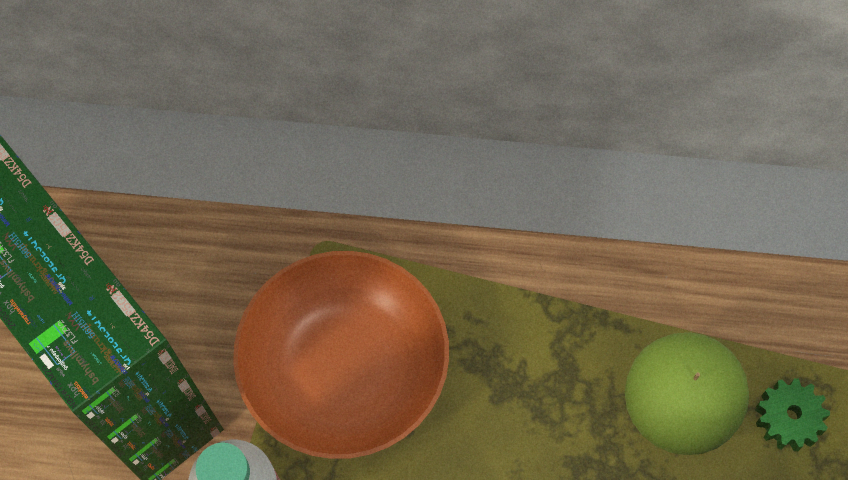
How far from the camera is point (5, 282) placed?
800mm

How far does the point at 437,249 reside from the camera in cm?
103.1

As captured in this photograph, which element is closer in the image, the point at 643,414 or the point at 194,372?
the point at 643,414

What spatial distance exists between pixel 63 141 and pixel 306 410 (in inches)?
33.69

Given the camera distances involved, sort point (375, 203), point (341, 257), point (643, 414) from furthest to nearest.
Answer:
1. point (375, 203)
2. point (341, 257)
3. point (643, 414)

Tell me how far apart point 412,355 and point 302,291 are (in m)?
0.089

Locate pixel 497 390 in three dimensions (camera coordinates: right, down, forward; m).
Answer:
(0.050, 0.103, 0.993)

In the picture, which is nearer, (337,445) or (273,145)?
(337,445)

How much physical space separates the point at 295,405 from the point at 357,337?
0.064 metres

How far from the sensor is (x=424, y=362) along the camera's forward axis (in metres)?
0.987

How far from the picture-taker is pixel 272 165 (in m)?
1.714

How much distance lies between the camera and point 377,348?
3.285 feet

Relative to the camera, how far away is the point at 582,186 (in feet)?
5.570

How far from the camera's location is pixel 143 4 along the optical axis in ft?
4.927

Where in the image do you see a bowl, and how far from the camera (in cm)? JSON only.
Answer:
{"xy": [341, 354], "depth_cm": 100.0}

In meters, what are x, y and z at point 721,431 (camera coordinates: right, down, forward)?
(0.190, 0.122, 0.923)

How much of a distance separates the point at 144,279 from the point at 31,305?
23.3 cm

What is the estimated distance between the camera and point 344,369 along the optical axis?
99.6cm
